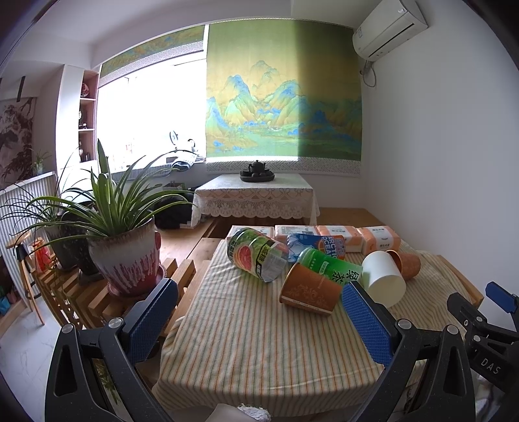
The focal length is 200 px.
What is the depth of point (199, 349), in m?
0.23
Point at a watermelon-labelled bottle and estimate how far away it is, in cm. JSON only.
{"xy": [251, 251], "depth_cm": 36.3}
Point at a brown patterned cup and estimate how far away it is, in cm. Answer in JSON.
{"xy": [308, 291], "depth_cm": 27.9}
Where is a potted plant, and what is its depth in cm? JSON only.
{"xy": [123, 239], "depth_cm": 27.8}
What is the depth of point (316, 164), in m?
1.74
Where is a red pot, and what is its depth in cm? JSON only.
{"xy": [126, 258], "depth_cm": 28.5}
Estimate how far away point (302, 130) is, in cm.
162.9
